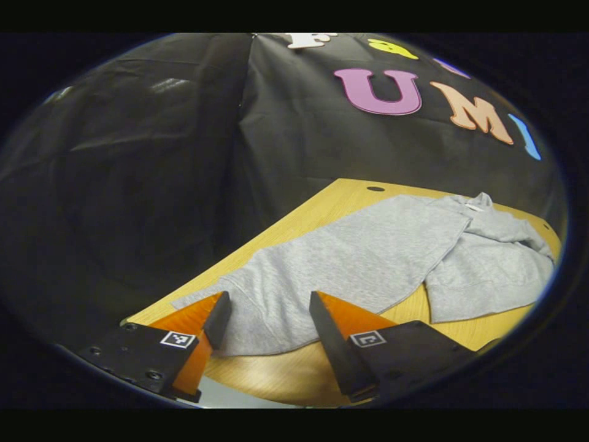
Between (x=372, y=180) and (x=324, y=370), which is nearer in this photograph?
(x=324, y=370)

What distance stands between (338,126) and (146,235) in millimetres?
714

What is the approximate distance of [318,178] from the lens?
732 mm

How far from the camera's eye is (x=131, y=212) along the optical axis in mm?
339

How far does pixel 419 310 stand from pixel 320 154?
2.169 ft

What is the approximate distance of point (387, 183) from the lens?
643 millimetres

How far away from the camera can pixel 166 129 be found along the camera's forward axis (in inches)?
14.09

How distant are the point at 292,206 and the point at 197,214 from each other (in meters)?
0.40

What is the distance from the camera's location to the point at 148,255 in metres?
0.40

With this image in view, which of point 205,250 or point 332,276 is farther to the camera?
point 205,250

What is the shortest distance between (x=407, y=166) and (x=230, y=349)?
2.420ft

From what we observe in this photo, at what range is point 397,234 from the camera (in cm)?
26.2

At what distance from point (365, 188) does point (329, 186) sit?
110 mm

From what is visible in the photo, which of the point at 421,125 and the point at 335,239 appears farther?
the point at 421,125

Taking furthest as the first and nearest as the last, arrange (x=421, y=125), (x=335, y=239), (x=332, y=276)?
1. (x=421, y=125)
2. (x=335, y=239)
3. (x=332, y=276)

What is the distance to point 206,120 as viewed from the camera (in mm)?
471

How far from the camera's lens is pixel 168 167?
39.9 cm

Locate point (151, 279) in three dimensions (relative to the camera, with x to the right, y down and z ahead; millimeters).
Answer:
(-389, 184, 410)

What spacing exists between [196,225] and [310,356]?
513mm

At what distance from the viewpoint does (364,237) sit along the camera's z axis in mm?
262

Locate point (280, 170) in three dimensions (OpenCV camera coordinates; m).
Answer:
(-0.050, -0.223, 0.735)

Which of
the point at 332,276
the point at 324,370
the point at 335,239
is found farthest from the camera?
the point at 335,239

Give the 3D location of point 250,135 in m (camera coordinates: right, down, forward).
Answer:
(-0.162, -0.376, 0.676)
